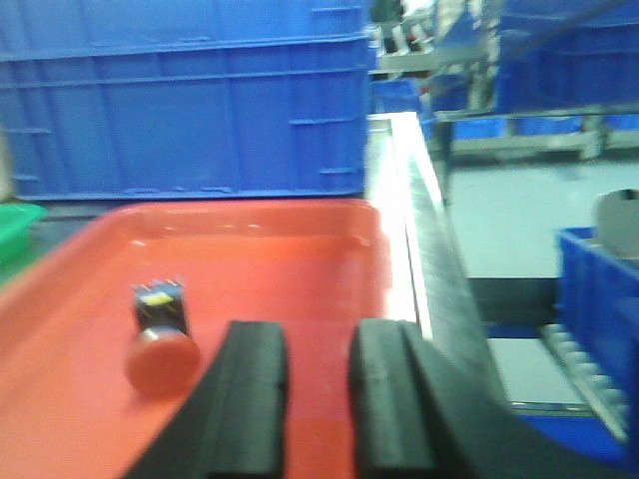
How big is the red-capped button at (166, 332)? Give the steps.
Actual size ≈ 6.8 cm
Edge pixels: (159, 398), (172, 282)
Size in pixels = √((172 − 159)² + (398 − 282)²) = 117 px
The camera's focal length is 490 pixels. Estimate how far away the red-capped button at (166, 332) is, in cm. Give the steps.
Distance = focal length × actual size ÷ size in pixels = 490 × 6.8 ÷ 117 = 28.5 cm
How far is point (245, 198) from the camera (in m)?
0.538
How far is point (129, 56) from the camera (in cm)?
49.6
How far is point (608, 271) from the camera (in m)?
0.679
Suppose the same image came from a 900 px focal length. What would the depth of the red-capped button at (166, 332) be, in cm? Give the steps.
Distance = focal length × actual size ÷ size in pixels = 900 × 6.8 ÷ 117 = 52.3 cm
